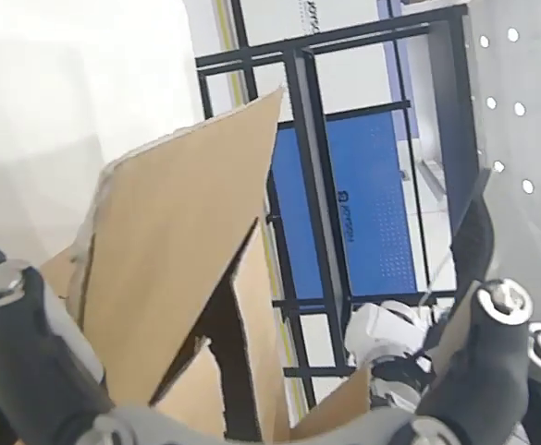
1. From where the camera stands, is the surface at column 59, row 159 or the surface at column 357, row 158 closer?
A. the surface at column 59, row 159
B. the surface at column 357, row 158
A
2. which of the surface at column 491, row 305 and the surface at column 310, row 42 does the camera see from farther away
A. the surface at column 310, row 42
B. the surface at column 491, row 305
A
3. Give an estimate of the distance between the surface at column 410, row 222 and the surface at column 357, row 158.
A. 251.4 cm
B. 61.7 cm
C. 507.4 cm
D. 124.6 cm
B
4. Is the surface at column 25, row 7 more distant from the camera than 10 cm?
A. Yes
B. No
A
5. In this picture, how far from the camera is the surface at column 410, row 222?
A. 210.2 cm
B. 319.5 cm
B
